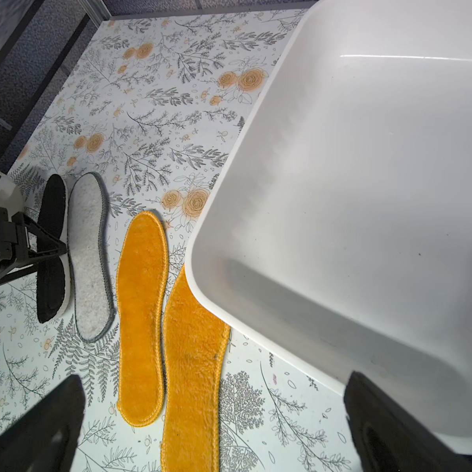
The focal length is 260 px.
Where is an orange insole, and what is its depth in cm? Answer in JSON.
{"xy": [144, 259], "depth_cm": 34.4}
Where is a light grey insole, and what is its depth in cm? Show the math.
Location: (89, 209)
Edge pixels: (84, 174), (94, 341)
Size in pixels = sqrt((94 - 84)^2 + (341 - 174)^2) = 167 px
Physical size: about 25.5 cm
Depth = focal length * physical size / size in pixels = 260 * 25.5 / 167 = 39.7 cm
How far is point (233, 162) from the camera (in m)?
0.26
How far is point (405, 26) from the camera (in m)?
0.28
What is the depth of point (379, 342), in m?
0.23
